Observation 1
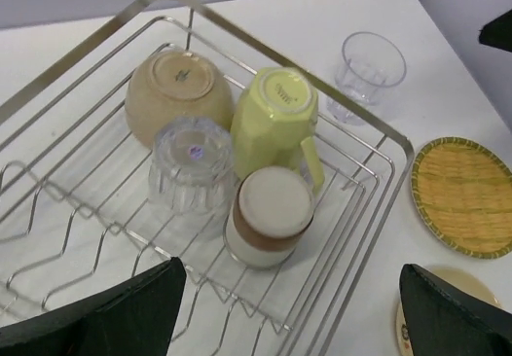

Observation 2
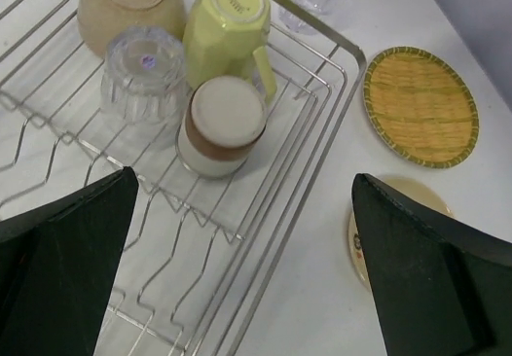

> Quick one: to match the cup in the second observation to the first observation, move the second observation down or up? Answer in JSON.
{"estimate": "down"}
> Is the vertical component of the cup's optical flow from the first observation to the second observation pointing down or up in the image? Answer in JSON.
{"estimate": "up"}
